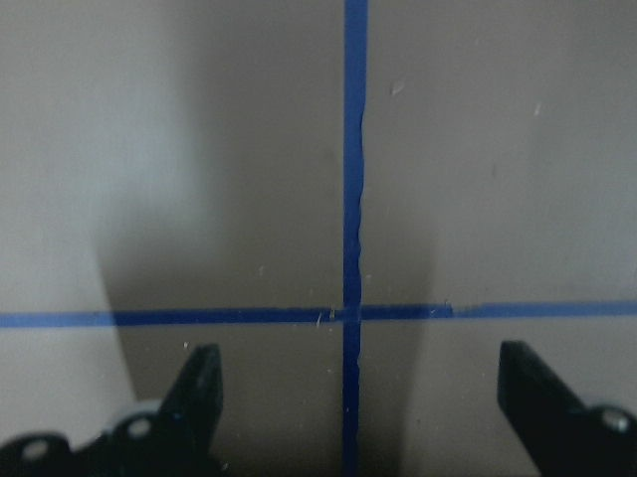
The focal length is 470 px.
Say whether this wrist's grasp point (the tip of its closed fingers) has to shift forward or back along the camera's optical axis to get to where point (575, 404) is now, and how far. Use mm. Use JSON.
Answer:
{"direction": "back", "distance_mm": 51}

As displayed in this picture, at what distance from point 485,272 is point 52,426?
28.2cm

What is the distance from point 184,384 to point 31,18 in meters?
0.184

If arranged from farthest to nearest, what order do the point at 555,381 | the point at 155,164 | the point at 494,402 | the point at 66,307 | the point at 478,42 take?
the point at 494,402
the point at 66,307
the point at 155,164
the point at 478,42
the point at 555,381

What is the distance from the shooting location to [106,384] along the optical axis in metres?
0.281

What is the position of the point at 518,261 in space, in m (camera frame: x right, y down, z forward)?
(0.103, 0.013, 0.250)

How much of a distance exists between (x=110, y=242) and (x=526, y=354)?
0.677 ft

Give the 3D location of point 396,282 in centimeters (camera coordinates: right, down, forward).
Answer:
(3.8, 2.5, 25.5)

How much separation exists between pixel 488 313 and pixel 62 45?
0.253 metres

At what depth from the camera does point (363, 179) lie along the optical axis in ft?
0.762

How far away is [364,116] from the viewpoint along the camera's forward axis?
22.1 centimetres

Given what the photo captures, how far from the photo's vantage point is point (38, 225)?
24.1cm

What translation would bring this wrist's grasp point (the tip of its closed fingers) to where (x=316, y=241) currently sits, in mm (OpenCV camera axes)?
(-17, -36, 86)

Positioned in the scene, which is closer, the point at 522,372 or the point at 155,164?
the point at 522,372

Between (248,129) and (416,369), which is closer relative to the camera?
(248,129)

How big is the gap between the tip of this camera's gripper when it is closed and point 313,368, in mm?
126

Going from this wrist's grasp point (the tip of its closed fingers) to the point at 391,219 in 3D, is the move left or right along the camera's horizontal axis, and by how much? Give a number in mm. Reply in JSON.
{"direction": "right", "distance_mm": 22}

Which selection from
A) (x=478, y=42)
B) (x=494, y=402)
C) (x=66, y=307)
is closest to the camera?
(x=478, y=42)

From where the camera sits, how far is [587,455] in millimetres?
87

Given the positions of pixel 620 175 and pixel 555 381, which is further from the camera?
pixel 620 175

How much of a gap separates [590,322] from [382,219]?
0.452 feet

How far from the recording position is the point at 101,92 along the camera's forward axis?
0.708ft

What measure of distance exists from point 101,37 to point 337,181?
0.411 ft

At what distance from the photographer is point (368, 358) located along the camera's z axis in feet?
0.901

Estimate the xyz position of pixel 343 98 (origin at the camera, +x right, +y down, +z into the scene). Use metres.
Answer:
(0.008, -0.065, 0.217)

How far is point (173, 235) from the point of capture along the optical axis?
0.799ft

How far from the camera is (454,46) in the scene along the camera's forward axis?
0.685 feet
